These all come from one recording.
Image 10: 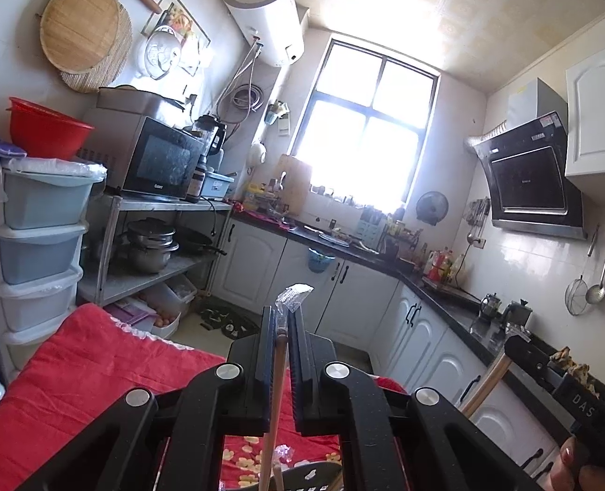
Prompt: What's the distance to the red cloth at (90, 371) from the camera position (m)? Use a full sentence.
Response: The distance from the camera to the red cloth at (90, 371) is 0.35 m.

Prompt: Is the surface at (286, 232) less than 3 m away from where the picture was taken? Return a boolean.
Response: True

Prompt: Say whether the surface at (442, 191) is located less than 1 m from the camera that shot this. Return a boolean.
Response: False

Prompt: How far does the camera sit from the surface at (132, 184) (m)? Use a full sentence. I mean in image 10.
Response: From where the picture was taken, the surface at (132, 184) is about 0.82 m away.

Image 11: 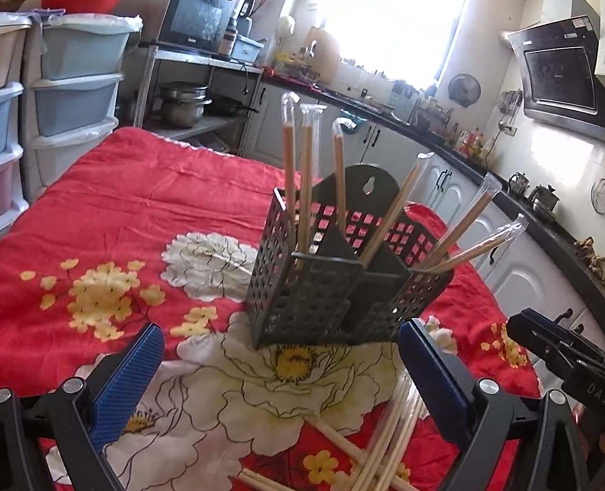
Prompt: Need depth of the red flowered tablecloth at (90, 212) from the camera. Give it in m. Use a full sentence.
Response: The z-distance from the camera to the red flowered tablecloth at (90, 212) is 0.28 m.

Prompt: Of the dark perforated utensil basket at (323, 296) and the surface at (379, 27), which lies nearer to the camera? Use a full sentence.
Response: Out of the dark perforated utensil basket at (323, 296) and the surface at (379, 27), closest to the camera is the dark perforated utensil basket at (323, 296).

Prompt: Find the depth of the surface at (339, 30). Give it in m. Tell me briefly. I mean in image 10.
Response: The depth at the surface at (339, 30) is 2.21 m.

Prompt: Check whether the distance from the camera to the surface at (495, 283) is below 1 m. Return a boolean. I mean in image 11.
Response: True

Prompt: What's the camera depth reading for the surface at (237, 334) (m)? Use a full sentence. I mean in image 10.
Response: The surface at (237, 334) lies at roughly 1.77 m from the camera.

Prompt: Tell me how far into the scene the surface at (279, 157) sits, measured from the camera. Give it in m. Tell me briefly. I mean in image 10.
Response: The depth of the surface at (279, 157) is 2.38 m.

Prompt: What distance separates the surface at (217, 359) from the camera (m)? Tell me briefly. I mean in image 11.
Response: The depth at the surface at (217, 359) is 0.20 m.

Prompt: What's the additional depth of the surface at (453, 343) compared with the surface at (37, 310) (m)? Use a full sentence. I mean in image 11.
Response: From the camera, the surface at (453, 343) is more distant than the surface at (37, 310) by 0.16 m.

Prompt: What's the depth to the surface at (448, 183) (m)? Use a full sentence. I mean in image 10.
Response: The distance between the camera and the surface at (448, 183) comes out to 2.32 m.

